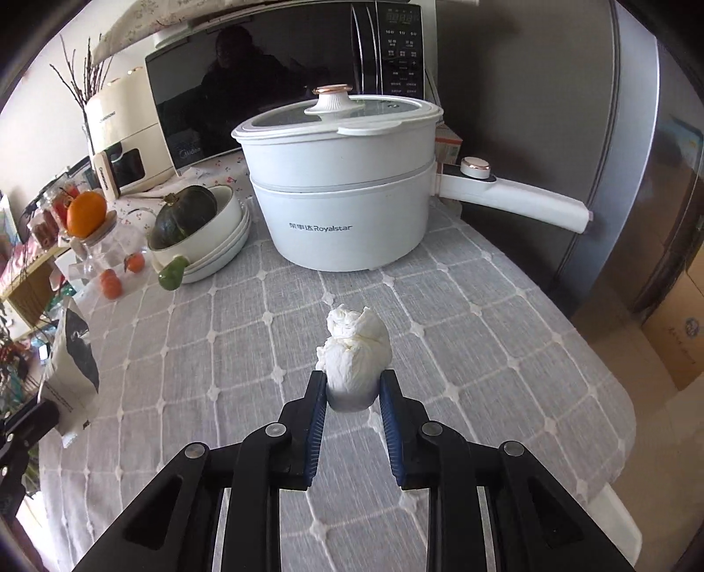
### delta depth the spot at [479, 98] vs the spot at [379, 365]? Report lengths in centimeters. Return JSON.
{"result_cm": 29.9}

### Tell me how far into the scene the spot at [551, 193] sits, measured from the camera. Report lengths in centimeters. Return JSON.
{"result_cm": 24.2}

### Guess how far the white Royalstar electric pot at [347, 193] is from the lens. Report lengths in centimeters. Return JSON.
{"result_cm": 23.0}

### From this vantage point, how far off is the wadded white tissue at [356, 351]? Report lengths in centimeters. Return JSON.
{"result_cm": 11.0}

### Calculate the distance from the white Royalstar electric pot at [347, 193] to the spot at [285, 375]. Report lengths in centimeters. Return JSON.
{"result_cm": 17.7}

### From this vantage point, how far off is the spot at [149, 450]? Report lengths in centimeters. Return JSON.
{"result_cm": 18.9}

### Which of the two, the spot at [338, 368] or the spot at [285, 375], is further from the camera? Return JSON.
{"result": "spot at [285, 375]"}

